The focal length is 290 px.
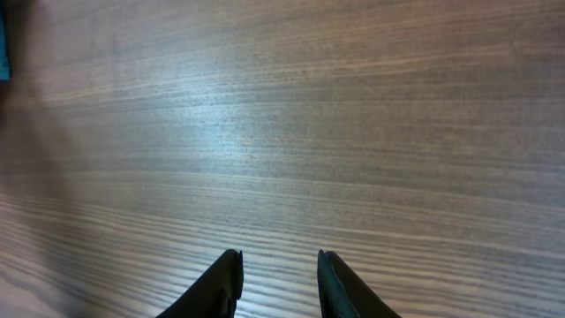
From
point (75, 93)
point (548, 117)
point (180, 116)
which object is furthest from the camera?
point (75, 93)

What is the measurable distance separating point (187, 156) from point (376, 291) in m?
0.20

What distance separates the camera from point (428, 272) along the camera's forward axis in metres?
0.20

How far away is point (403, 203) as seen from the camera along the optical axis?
0.21m

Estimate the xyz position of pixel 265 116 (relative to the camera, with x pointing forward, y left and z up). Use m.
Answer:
(0.249, 0.013, 0.036)

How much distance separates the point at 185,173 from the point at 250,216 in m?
0.08

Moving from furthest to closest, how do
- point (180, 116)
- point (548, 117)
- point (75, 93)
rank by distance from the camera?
point (75, 93)
point (180, 116)
point (548, 117)

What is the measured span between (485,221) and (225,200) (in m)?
0.20

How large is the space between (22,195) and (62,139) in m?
0.11

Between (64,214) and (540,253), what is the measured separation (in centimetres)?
46.0

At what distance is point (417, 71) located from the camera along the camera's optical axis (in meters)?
0.20

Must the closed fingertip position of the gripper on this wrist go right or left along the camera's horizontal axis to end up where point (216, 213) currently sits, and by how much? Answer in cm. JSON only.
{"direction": "left", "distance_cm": 5.9}

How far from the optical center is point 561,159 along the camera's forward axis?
0.573ft

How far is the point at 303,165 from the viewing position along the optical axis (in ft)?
0.78

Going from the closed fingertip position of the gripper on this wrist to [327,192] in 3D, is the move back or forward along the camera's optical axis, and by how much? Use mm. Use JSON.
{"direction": "forward", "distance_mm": 134}

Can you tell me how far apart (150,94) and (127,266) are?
186 millimetres

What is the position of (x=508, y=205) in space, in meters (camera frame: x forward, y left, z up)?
(0.184, -0.149, -0.031)

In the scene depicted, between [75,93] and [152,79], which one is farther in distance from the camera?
[75,93]

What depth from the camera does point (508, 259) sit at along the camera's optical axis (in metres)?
0.18

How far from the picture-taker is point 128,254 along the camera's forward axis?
30.8cm

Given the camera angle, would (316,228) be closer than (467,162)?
No

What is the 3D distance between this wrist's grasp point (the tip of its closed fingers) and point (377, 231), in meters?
0.14

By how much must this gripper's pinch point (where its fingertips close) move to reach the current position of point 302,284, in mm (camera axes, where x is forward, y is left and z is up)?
(140, -19, -69)

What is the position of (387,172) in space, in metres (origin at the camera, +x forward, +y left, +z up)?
(0.212, -0.080, -0.011)

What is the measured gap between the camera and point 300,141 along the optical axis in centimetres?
23.7

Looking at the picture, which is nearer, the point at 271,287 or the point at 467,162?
the point at 467,162

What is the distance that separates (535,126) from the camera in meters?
0.18
